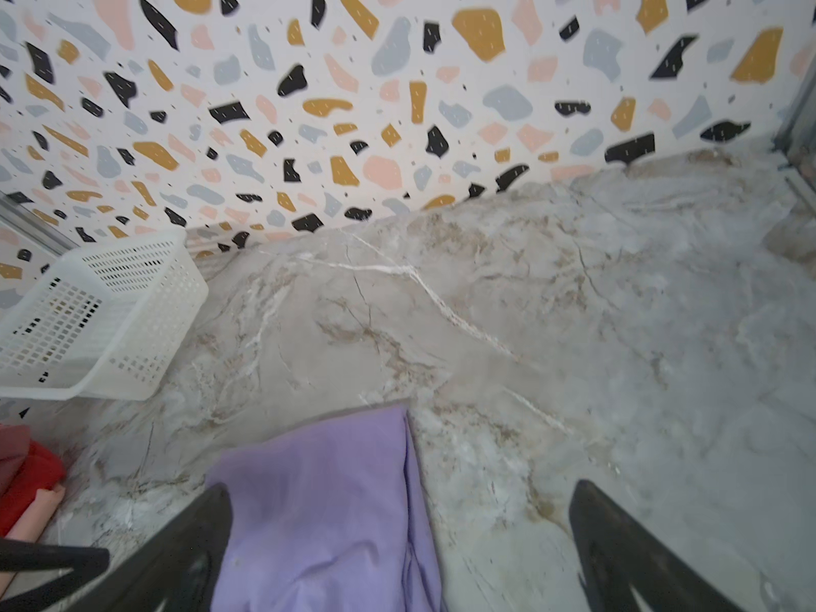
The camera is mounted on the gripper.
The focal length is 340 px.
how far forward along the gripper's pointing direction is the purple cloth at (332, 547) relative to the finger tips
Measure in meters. 0.124 m
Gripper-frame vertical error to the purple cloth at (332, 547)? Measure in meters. 0.237 m down
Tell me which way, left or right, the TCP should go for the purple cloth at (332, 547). left
